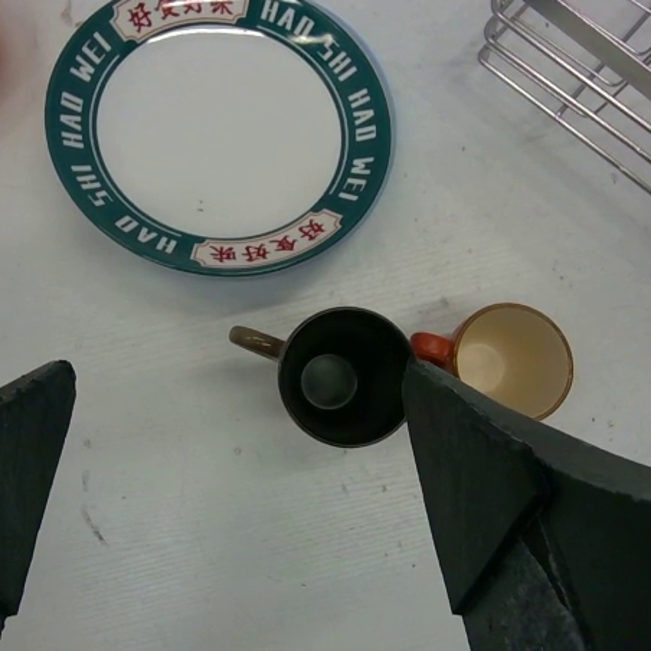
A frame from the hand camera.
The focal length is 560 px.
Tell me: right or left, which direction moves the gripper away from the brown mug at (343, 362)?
left
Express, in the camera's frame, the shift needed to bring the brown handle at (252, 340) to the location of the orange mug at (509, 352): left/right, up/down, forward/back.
right: 15.3cm, then down: 1.0cm, then forward: 5.5cm
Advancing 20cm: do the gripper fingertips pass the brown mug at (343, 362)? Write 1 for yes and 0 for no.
1
